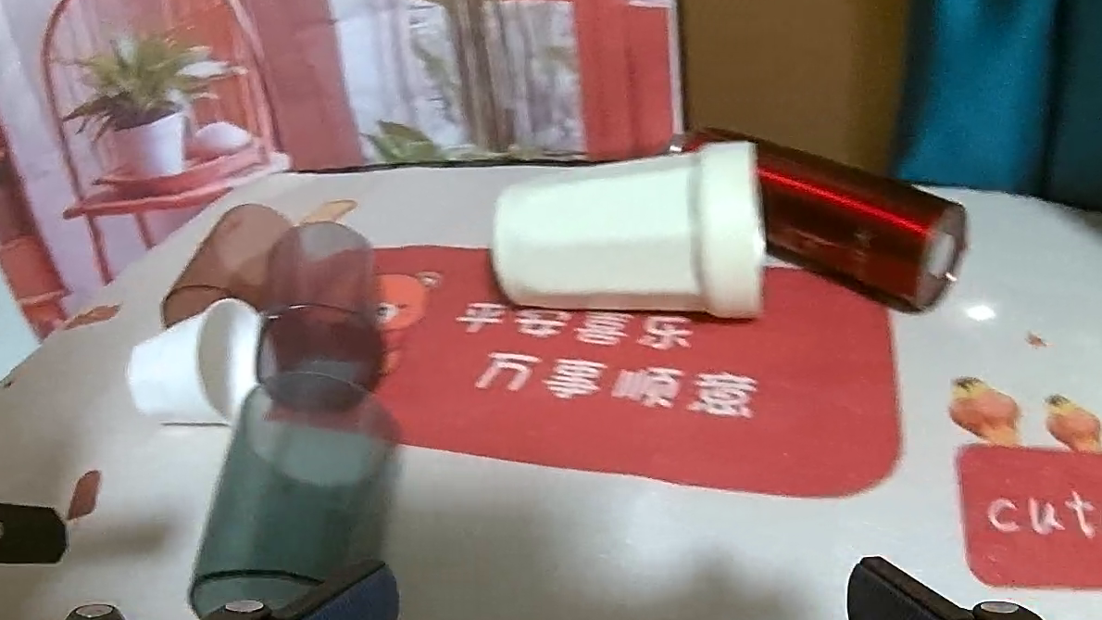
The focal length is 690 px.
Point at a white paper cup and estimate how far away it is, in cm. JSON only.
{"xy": [668, 235], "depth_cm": 31.7}
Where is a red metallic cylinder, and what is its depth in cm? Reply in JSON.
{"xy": [884, 235], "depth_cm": 33.6}
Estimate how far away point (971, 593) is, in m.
0.223
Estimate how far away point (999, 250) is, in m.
0.405
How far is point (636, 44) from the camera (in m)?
0.673
